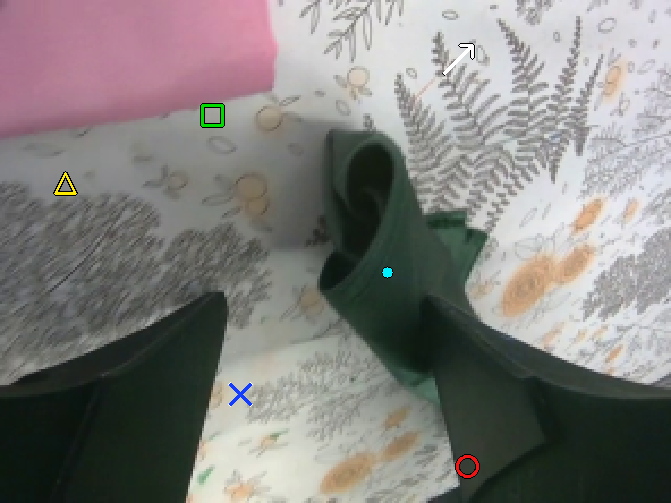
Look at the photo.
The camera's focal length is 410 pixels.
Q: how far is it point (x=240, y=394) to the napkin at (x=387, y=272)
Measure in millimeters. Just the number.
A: 104
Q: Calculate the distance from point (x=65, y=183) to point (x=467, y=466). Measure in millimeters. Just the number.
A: 135
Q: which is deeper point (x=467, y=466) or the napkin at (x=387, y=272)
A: napkin at (x=387, y=272)
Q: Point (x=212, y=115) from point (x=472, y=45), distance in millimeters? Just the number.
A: 100
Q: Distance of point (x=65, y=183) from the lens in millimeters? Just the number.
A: 116
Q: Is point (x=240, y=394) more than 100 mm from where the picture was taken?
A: yes
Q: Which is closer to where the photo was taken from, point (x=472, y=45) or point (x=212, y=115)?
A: point (x=212, y=115)
